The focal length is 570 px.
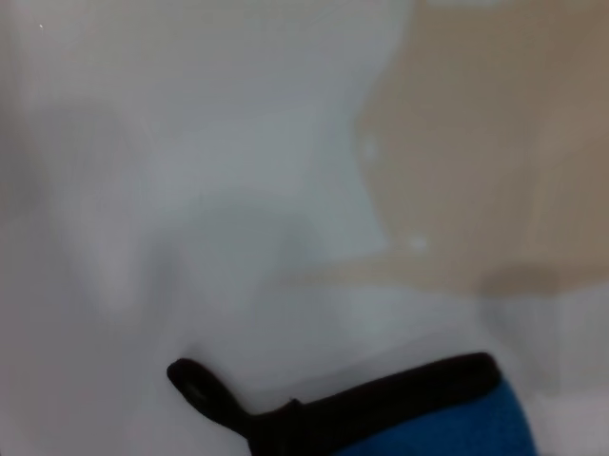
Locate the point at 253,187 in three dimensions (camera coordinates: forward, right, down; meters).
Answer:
(0.247, -0.025, -0.018)

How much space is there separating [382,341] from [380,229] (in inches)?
1.84

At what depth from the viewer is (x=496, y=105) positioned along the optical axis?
0.25 m

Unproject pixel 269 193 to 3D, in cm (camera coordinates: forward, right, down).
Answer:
(24.7, -1.8, -1.6)

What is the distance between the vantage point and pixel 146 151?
24.9cm

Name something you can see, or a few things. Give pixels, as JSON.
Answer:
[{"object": "rag", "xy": [447, 423]}]

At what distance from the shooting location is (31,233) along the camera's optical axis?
0.24 meters

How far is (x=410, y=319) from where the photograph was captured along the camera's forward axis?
0.24 metres

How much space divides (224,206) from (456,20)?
133 millimetres

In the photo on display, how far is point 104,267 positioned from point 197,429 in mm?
77

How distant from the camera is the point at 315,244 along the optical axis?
24.3 centimetres

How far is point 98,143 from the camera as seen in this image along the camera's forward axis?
24.9cm

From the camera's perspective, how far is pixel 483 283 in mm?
241

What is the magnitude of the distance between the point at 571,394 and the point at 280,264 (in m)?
0.13

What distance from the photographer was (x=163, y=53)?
0.26 meters
